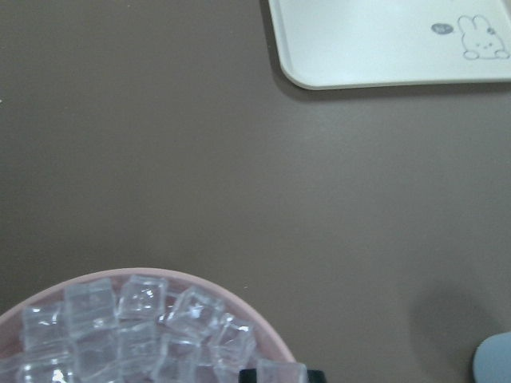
Does the ice located at x=152, y=295 have a width larger than 40 mm?
no
What's the camera's distance to the ice located at x=152, y=295? A rough figure will do.
roughly 224 mm
